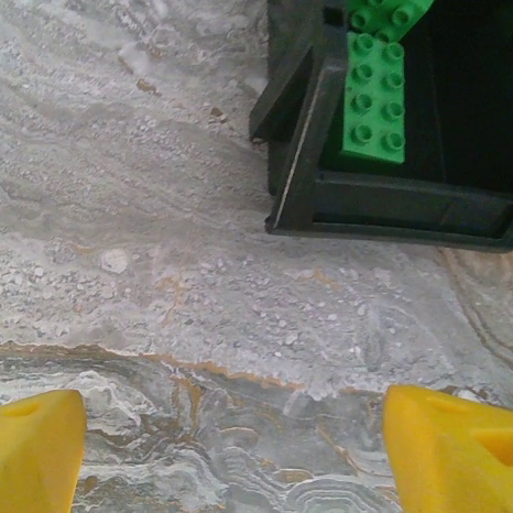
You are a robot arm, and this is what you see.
Which half of the photo would a careless crop have to discard to lose the part of the black open-topped plastic bin at [488, 166], right or left?
1) left
2) right
2
If someone accidentally deleted half the image and the part of the black open-topped plastic bin at [488, 166] vanished, which half went, right or left?
1) left
2) right
2
